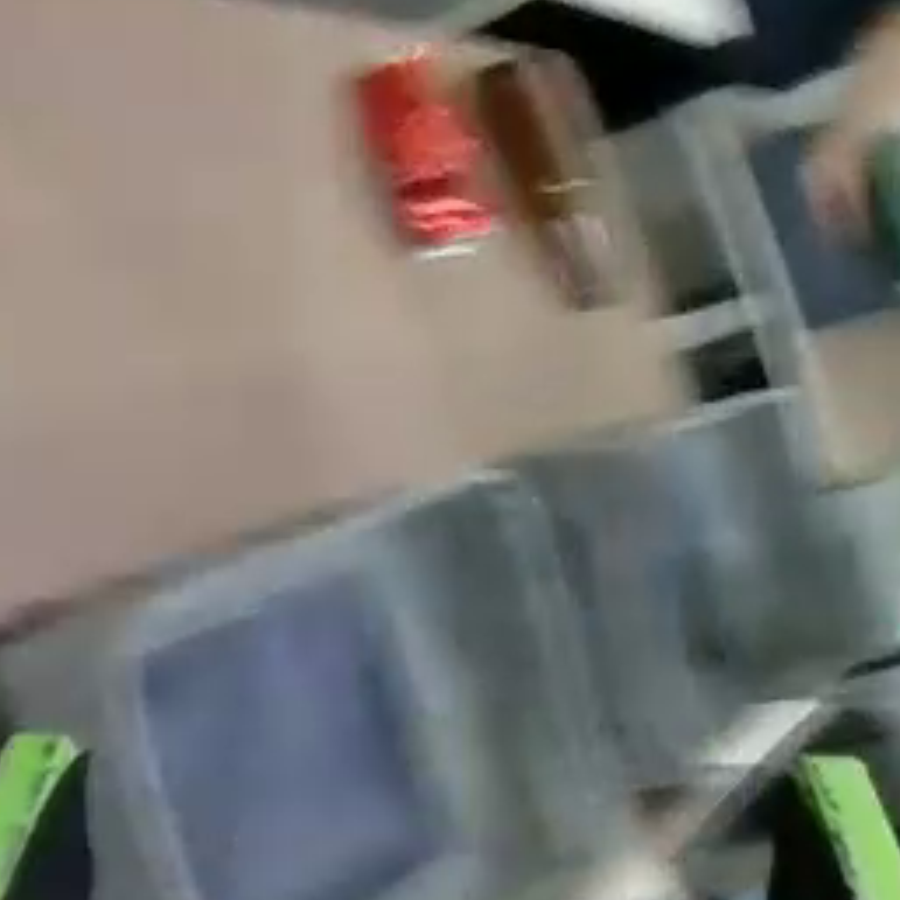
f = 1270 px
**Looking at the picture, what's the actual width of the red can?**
Looks like 0.061 meters.

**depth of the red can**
Approximately 0.771 meters.

